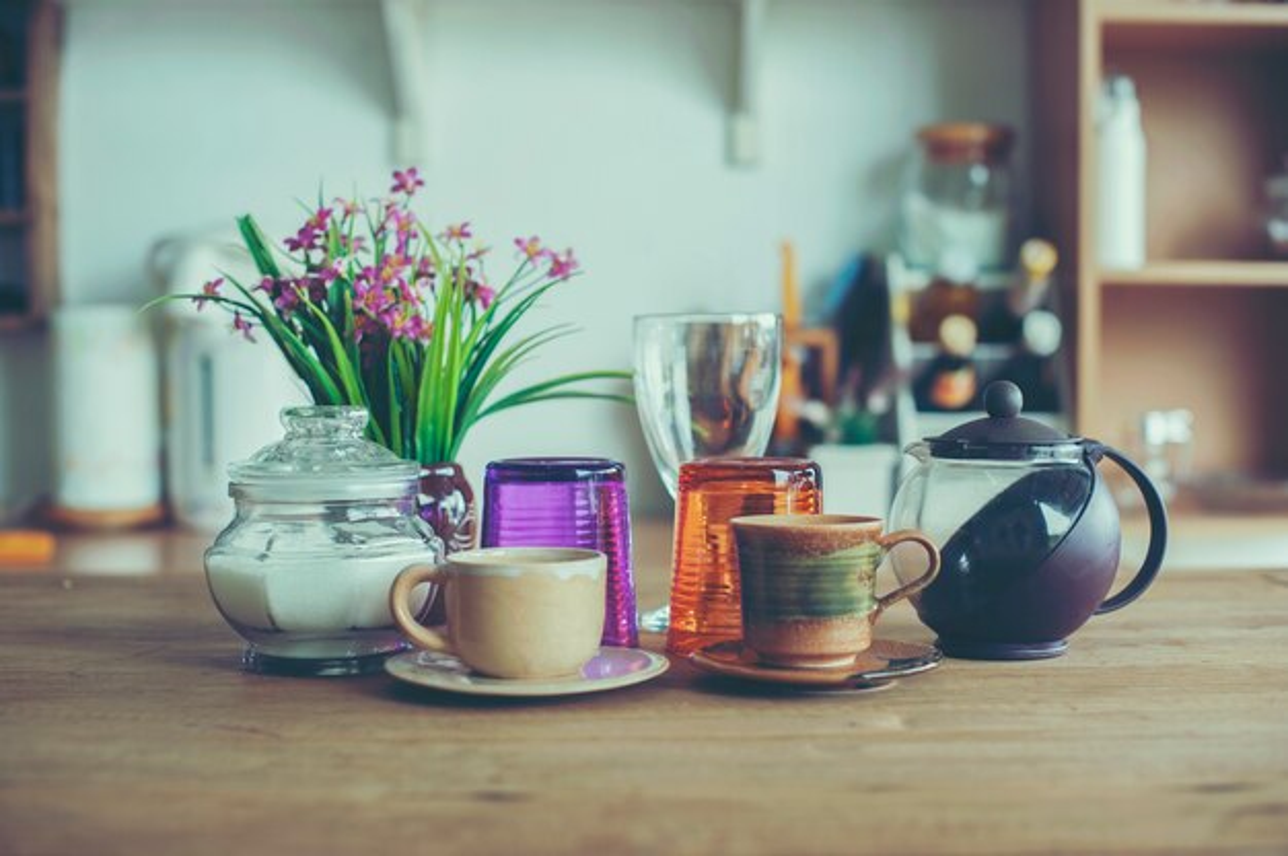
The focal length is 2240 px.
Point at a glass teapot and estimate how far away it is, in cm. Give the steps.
Location: (1019, 533)
Edges: (984, 391), (1054, 655)
Span in the image = sqrt((1054 - 984)**2 + (655 - 391)**2) = 273 px
True span ~ 14.5 cm
Depth = focal length * true span / span in the image = 2240 * 14.5 / 273 = 119.0 cm
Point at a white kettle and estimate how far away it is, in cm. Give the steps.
Location: (212, 379)
Edges: (206, 235), (219, 529)
Span in the image = sqrt((219 - 206)**2 + (529 - 235)**2) = 294 px
True span ~ 31.8 cm
Depth = focal length * true span / span in the image = 2240 * 31.8 / 294 = 242.3 cm
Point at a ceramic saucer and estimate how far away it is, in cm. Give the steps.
Location: (529, 688)
Edges: (389, 673), (665, 669)
Span in the image = sqrt((665 - 389)**2 + (673 - 669)**2) = 276 px
True span ~ 14.0 cm
Depth = focal length * true span / span in the image = 2240 * 14.0 / 276 = 113.6 cm
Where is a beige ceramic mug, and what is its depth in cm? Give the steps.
Location: (511, 610)
Edges: (389, 608), (603, 610)
Span in the image = sqrt((603 - 389)**2 + (610 - 608)**2) = 214 px
True span ~ 10.5 cm
Depth = focal length * true span / span in the image = 2240 * 10.5 / 214 = 109.9 cm
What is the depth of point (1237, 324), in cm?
262.4
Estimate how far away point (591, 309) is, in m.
2.61
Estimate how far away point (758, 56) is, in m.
2.50
